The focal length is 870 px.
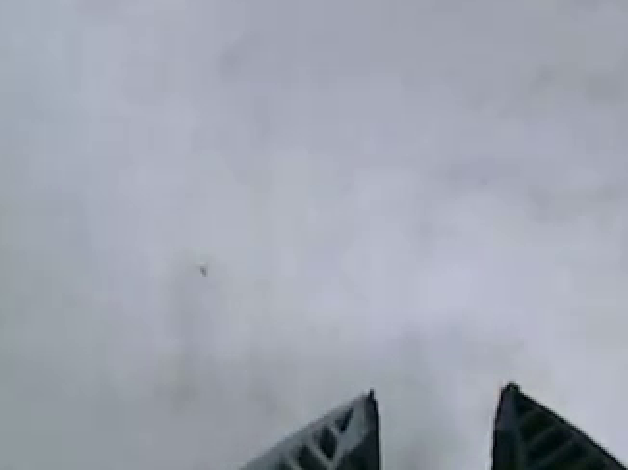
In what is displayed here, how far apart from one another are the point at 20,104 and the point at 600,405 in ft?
0.34

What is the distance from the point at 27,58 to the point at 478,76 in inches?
2.88

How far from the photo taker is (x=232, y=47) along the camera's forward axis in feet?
0.47

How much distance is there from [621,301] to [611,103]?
32 mm

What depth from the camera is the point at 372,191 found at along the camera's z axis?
139 millimetres

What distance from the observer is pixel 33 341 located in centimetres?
14.3

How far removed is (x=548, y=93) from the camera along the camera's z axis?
13.8 centimetres

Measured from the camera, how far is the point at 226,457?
0.14m

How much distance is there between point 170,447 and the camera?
0.14 meters

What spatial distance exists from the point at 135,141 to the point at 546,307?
70 millimetres

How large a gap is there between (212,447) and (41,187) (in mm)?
49

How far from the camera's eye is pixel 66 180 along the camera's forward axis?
14.5 cm

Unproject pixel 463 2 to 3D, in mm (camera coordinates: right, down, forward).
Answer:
(24, -38, 141)

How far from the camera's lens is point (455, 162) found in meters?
0.14

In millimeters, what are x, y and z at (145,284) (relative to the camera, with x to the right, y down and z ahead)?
(-26, 8, 142)

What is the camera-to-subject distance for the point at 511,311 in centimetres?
13.4

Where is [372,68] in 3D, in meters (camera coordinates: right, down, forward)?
(0.009, -0.027, 0.142)
